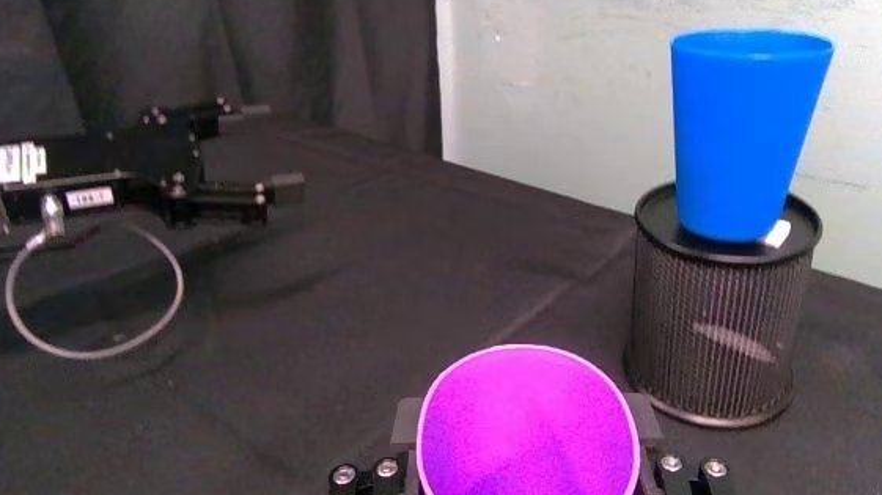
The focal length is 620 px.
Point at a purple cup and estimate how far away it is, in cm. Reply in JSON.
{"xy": [529, 439], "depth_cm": 17.0}
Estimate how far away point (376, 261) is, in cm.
47.0
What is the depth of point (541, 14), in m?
0.859
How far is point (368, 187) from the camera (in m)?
0.603
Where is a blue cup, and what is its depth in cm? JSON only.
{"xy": [746, 84], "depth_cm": 22.9}
